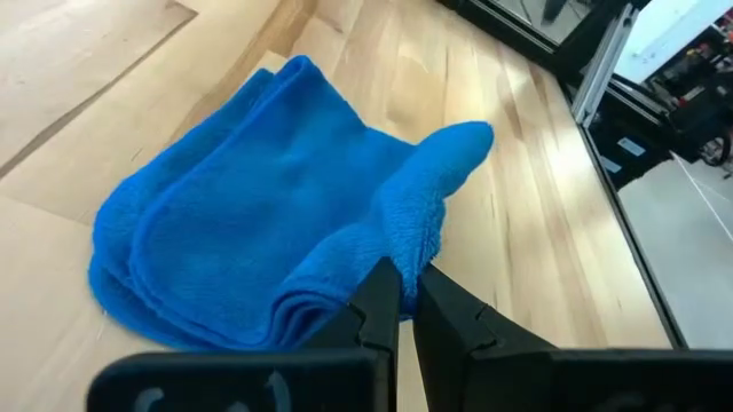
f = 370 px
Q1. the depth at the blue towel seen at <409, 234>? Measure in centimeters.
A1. 11cm from the camera.

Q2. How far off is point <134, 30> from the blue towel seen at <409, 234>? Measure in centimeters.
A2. Around 18cm.

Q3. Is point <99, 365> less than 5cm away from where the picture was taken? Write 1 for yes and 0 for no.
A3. 0

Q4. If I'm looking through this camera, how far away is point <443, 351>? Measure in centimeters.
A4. About 7cm.

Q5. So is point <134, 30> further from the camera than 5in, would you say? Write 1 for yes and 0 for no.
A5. 1

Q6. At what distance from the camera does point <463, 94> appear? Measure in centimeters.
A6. Somewhere near 33cm.

